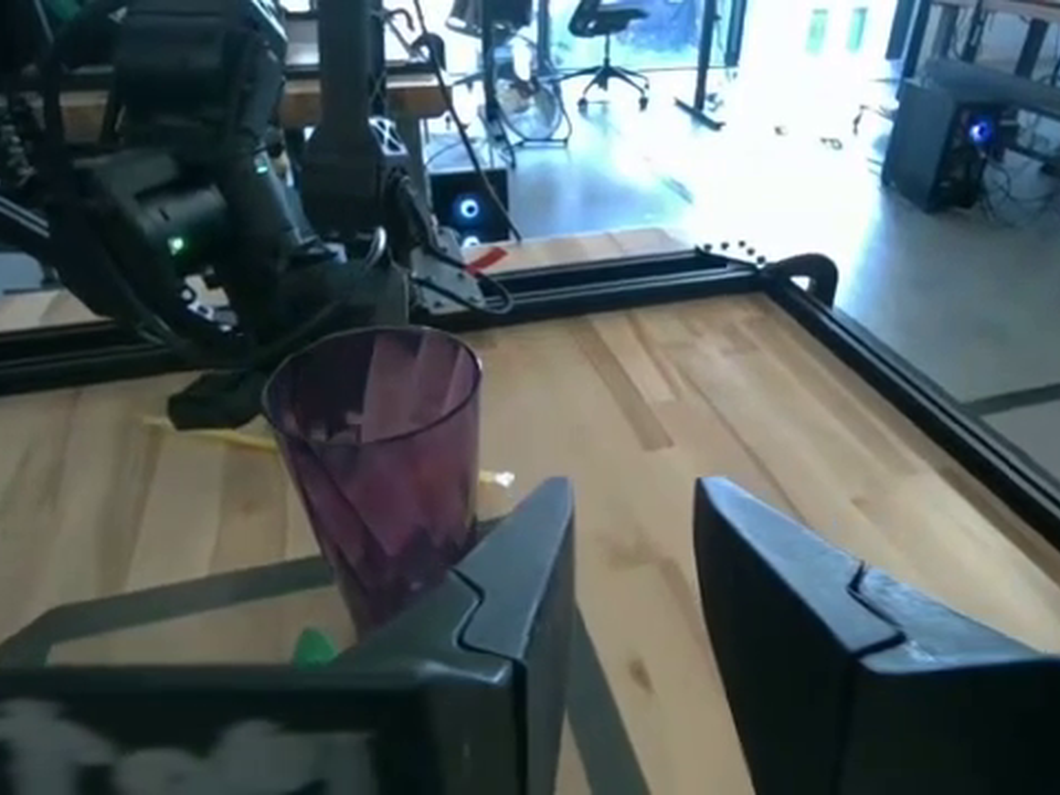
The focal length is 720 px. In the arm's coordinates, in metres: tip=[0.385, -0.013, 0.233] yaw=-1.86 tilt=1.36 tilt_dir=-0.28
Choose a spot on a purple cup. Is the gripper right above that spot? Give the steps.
Purple cup: at (372, 396)
Going straight down, the gripper lands: below the picture
Error right in the picture ≈ -0.115 m
Error up in the picture ≈ 0.203 m
Picture right, in the arm's axes = (cos(yaw), sin(yaw)) = (cos(-1.86), sin(-1.86)) = (-0.285, -0.958)
Picture up, in the arm's axes = (-sin(yaw), cos(yaw)) = (0.958, -0.285)
Move = error right × picture right + error up × picture up = -0.115 × (-0.285, -0.958) + 0.203 × (0.958, -0.285) = (0.227, 0.052) m
Target = tip + move = (0.385, -0.013) + (0.227, 0.052) = (0.612, 0.039) m
Length of the move = √(0.227² + 0.052²) = 0.233 m
Lined up (within 0.02 m)? 0.233 ≥ 0.02, so no
